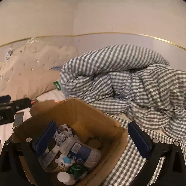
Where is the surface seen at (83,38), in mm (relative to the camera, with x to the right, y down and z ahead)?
(-173, -982, 1355)

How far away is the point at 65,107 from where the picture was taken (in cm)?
33.9

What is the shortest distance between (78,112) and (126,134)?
22.1 centimetres

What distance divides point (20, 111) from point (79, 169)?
0.561 meters

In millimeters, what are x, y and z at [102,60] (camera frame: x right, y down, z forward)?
(39, -143, 365)

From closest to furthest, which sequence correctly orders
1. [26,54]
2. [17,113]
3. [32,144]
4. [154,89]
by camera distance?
[32,144]
[154,89]
[17,113]
[26,54]

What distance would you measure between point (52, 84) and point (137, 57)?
68.3 centimetres

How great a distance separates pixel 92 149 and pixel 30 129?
0.221m

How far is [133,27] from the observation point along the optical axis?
86.1 centimetres

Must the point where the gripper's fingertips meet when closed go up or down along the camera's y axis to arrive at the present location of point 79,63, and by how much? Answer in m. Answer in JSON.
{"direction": "up", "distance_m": 0.177}

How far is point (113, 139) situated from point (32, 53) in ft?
4.091

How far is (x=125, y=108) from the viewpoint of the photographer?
426 mm

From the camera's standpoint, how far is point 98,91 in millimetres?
465

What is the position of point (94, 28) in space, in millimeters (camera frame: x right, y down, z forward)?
(26, -1059, 1166)

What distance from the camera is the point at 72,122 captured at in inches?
15.55

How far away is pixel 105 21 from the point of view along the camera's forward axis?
101.8 centimetres

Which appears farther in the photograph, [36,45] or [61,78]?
[36,45]

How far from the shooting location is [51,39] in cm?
109.7

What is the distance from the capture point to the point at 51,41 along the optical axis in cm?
110.8

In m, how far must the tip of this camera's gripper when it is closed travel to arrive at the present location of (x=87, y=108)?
0.194

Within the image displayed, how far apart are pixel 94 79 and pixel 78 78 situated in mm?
96

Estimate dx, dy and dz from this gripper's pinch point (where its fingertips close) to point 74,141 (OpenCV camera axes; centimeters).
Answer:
(-5.8, 11.4, 12.0)

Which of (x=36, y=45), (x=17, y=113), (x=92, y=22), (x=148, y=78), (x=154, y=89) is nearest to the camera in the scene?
(x=154, y=89)

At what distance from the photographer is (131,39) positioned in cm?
95.5

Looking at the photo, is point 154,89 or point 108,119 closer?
point 108,119

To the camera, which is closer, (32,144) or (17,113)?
(32,144)

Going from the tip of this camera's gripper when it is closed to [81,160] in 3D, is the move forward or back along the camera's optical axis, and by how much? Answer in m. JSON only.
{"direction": "forward", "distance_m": 0.078}
